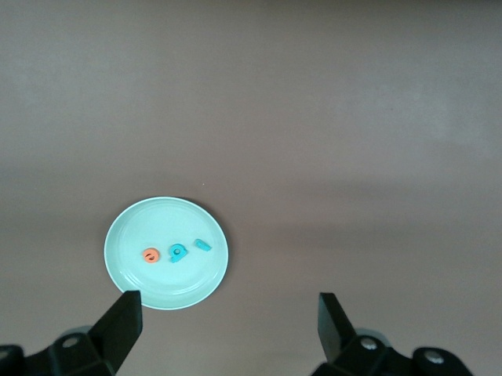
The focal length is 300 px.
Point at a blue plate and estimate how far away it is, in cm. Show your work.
Location: (162, 223)
Opposite edges: (104, 253), (227, 253)
Size in pixels = 227 - 104 = 123 px
Real size: about 19.8 cm
Depth = focal length * real size / size in pixels = 300 * 19.8 / 123 = 48.3 cm
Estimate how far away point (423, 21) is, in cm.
47.0
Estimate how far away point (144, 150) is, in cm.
48.2
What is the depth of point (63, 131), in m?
0.47
